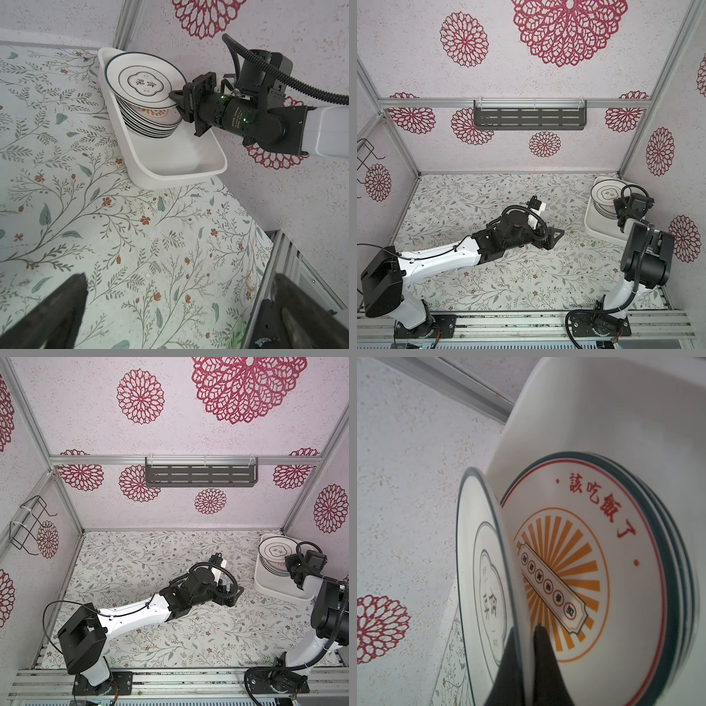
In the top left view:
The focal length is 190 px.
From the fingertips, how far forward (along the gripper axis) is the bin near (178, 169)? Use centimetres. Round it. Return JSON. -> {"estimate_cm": 35}
